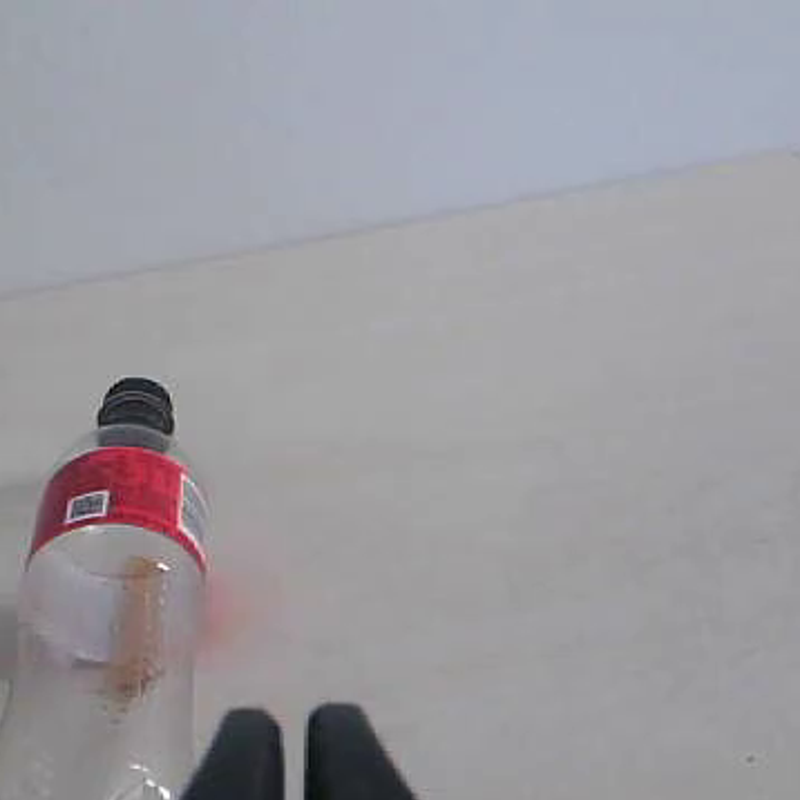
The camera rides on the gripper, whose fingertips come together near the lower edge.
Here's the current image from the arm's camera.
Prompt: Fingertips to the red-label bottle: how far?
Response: 0.255 metres

